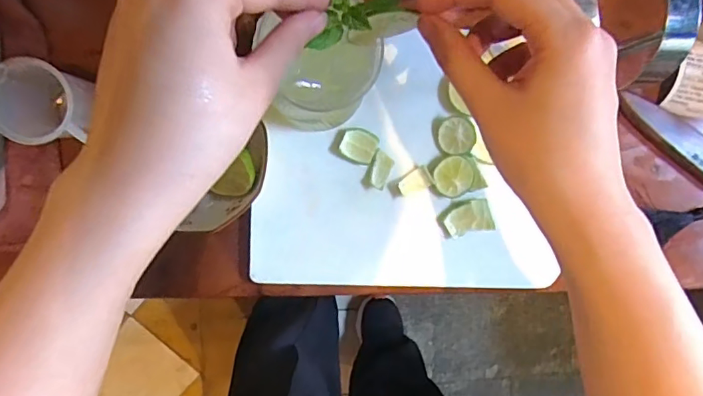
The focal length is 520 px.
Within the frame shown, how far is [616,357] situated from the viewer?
0.21 metres

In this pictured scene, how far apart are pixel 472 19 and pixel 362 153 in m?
0.17

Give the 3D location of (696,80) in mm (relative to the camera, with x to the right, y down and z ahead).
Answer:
(292, -100, 438)

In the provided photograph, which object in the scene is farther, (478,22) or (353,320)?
(353,320)

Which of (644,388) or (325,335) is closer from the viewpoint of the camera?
(644,388)

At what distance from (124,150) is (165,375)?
3.779 ft

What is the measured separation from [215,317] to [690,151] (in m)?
0.99

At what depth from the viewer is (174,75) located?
0.18 meters

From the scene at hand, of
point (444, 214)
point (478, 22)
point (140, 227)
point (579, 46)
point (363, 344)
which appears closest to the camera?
point (140, 227)

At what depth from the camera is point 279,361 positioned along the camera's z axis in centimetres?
71.9

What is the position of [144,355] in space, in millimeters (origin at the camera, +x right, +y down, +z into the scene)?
(-478, 365, 1196)

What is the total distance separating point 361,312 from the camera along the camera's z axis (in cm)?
117.5

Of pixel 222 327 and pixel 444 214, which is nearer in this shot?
pixel 444 214

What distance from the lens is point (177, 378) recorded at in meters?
1.19

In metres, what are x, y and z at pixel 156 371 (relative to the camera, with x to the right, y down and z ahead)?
(-0.450, 0.399, 1.193)

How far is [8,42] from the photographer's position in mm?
401

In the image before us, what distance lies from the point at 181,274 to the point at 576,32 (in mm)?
340

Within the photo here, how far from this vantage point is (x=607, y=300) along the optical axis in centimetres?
20.8

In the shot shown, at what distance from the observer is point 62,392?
7.30 inches

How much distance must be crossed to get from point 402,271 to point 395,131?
4.70 inches

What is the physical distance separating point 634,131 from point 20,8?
51.2 cm

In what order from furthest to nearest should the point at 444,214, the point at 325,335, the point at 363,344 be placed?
the point at 363,344 → the point at 325,335 → the point at 444,214

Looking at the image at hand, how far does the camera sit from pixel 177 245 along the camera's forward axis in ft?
1.36
